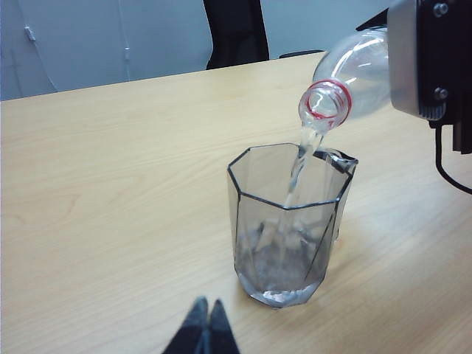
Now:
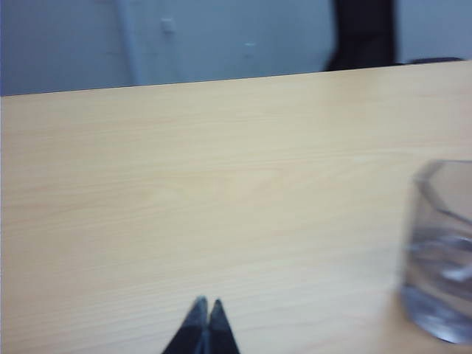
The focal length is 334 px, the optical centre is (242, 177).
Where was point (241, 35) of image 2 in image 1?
[117, 39]
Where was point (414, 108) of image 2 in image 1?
[272, 99]
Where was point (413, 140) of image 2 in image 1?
[269, 130]
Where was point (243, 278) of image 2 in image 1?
[90, 297]
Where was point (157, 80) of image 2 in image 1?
[26, 93]
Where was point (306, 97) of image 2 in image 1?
[173, 99]
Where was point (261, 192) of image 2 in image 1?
[118, 202]
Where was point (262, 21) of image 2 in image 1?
[137, 23]
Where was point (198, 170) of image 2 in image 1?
[46, 190]
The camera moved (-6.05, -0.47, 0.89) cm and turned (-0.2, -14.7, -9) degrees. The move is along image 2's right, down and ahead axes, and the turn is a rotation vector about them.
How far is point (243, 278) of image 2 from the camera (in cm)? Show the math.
In image 1: (90, 297)
Lens distortion: small
Without the rotation = (90, 297) rotated by (0.2, 14.7, 9) degrees = (169, 269)
Disparity in x = 169 - 243 = -74 px
Pixels from centre = 169 - 242 = -73 px
Depth = (focal length × move right - pixels from centre × move ahead) / disparity = (334 × (-6.05) - (-73) × 0.89) / (-74) = (-2020.7 - (-64.97)) / (-74) = -1955.73 / (-74) = 26.4 cm
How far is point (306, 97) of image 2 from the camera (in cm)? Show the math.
In image 1: (173, 99)
Lens distortion: small
Without the rotation = (173, 99) rotated by (0.2, 14.7, 9) degrees = (272, 96)
Disparity in x = 272 - 306 = -34 px
Pixels from centre = 272 - 242 = 30 px
Depth = (focal length × move right - pixels from centre × move ahead) / disparity = (334 × (-6.05) - 30 × 0.89) / (-34) = (-2020.7 - 26.7) / (-34) = -2047.4 / (-34) = 60.2 cm
